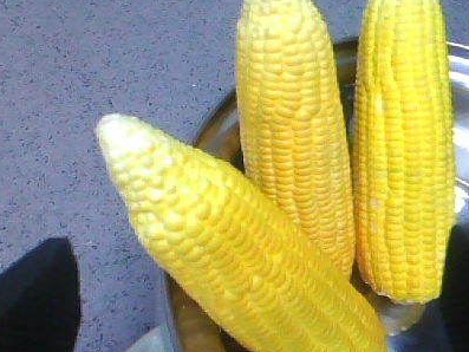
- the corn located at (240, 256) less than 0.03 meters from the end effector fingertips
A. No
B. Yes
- A
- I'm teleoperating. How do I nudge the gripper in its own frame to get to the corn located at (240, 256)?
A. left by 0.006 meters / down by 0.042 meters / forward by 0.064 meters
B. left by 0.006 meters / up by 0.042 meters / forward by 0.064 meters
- A
